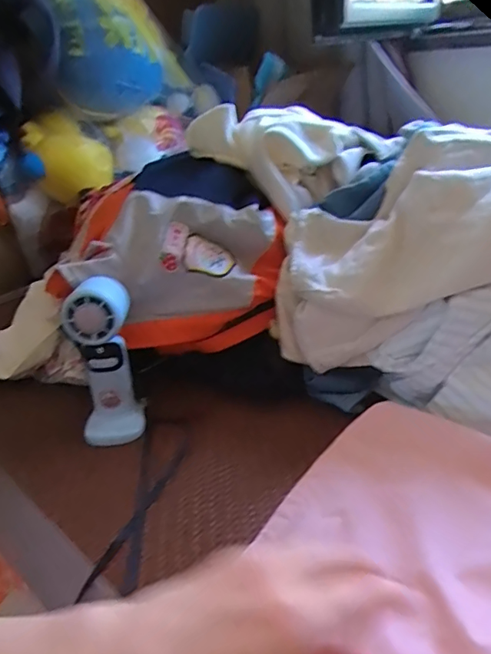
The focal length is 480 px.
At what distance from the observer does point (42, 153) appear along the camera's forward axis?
35.48 inches

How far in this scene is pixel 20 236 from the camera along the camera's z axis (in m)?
0.947

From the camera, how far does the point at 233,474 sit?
0.533 meters

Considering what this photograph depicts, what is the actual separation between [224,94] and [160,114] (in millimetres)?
231

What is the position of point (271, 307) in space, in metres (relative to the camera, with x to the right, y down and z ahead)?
(0.031, -0.023, 0.569)

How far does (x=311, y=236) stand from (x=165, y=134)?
605 millimetres

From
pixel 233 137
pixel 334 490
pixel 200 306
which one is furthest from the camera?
pixel 233 137

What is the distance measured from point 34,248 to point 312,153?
0.618 m

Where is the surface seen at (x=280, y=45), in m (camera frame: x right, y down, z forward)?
(0.104, -0.827, 1.404)

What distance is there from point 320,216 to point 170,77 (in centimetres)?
68.6

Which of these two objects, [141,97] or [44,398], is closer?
[44,398]

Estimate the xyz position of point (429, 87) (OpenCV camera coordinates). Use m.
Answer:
(0.473, -0.619, 1.250)

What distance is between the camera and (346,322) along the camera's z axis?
0.505 metres

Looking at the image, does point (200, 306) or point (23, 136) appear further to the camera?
point (23, 136)

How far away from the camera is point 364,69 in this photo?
1.290 meters

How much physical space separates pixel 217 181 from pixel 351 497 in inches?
15.67

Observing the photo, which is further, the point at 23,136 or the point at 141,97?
the point at 141,97

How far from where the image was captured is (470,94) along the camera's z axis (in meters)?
1.228

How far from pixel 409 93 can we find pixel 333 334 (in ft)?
3.347

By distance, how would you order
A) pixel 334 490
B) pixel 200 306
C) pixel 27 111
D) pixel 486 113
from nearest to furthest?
1. pixel 334 490
2. pixel 200 306
3. pixel 27 111
4. pixel 486 113

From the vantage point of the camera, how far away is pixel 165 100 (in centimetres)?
108.1

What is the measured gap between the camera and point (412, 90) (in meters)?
1.259

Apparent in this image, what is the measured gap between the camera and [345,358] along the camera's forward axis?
526 mm
